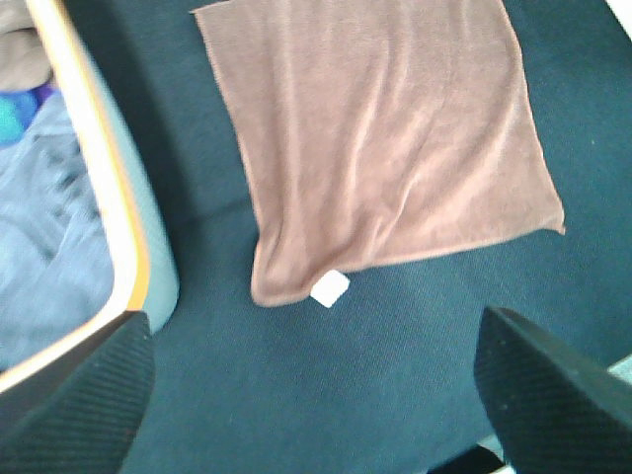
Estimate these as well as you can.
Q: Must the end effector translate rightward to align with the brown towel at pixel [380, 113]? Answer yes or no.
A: yes
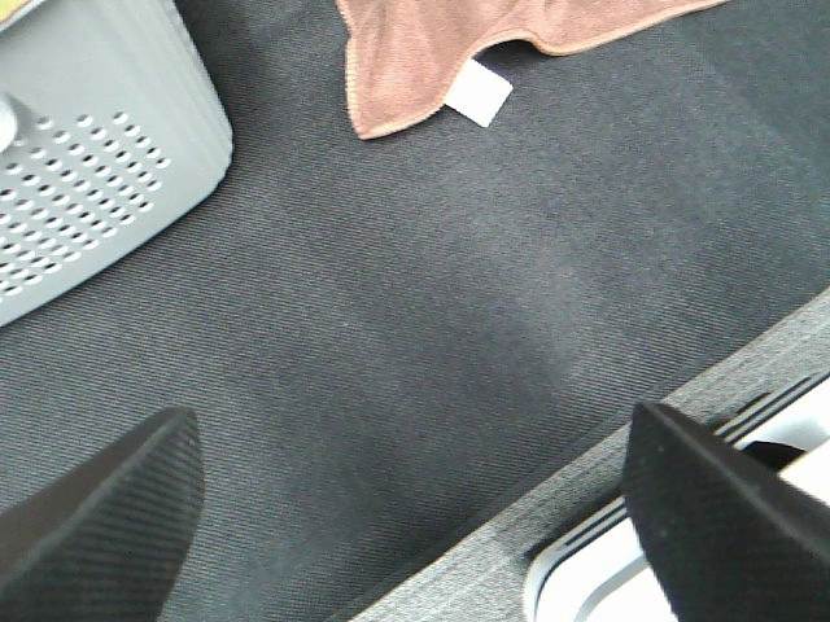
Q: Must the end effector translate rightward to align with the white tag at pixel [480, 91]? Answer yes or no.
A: yes
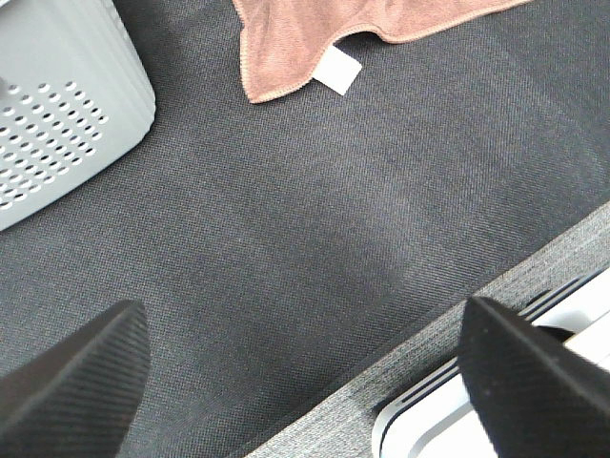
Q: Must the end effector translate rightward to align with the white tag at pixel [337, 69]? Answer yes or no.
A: yes
